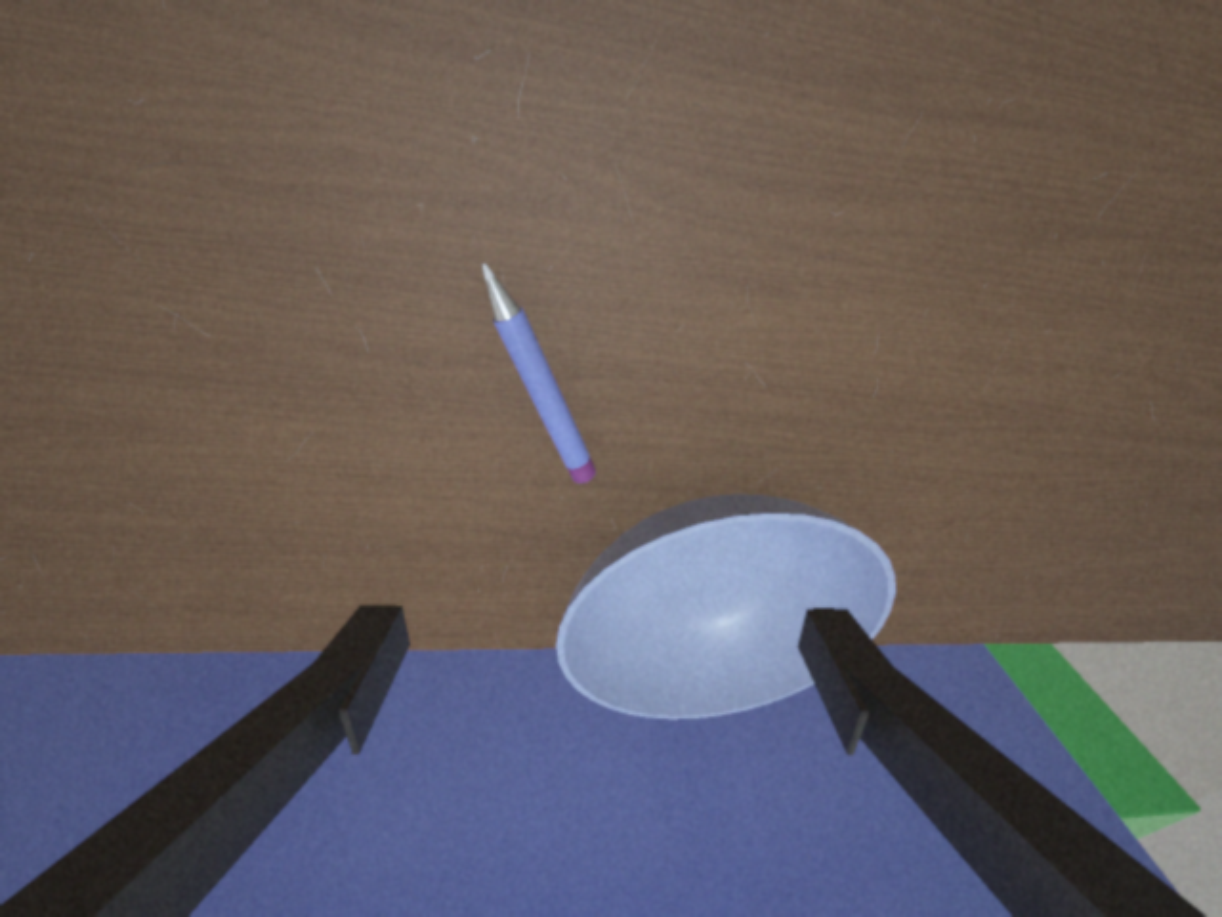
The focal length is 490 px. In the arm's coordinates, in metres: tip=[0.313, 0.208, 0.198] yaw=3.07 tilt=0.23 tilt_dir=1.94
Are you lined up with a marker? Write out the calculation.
Marker: at (539, 379)
Where the gripper would land: (580, 399)
Offset right in the picture ~ -0.015 m
Offset up in the picture ~ 0.016 m
Picture right, in the arm's axes = (cos(yaw), sin(yaw)) = (cos(3.07), sin(3.07)) = (-0.997, 0.072)
Picture up, in the arm's axes = (-sin(yaw), cos(yaw)) = (-0.072, -0.997)
Move = offset right * picture right + offset up * picture up = -0.015 * (-0.997, 0.072) + 0.016 * (-0.072, -0.997) = (0.014, -0.017) m
Goal = tip + move = (0.313, 0.208) + (0.014, -0.017) = (0.327, 0.191) m
Distance to move = sqrt(0.014**2 + (-0.017)**2) = 0.022 m
Lined up (within 0.02 m)? 0.022 >= 0.02, so no
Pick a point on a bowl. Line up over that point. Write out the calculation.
Bowl: at (715, 604)
Where the gripper would land: (580, 399)
Offset right in the picture ~ 0.075 m
Offset up in the picture ~ -0.135 m
Picture right, in the arm's axes = (cos(yaw), sin(yaw)) = (cos(3.07), sin(3.07)) = (-0.997, 0.072)
Picture up, in the arm's axes = (-sin(yaw), cos(yaw)) = (-0.072, -0.997)
Move = offset right * picture right + offset up * picture up = 0.075 * (-0.997, 0.072) + (-0.135) * (-0.072, -0.997) = (-0.065, 0.140) m
Goal = tip + move = (0.313, 0.208) + (-0.065, 0.140) = (0.248, 0.348) m
Distance to move = sqrt((-0.065)**2 + 0.140**2) = 0.154 m
Lined up before the move (within 0.02 m)? 0.154 >= 0.02, so no
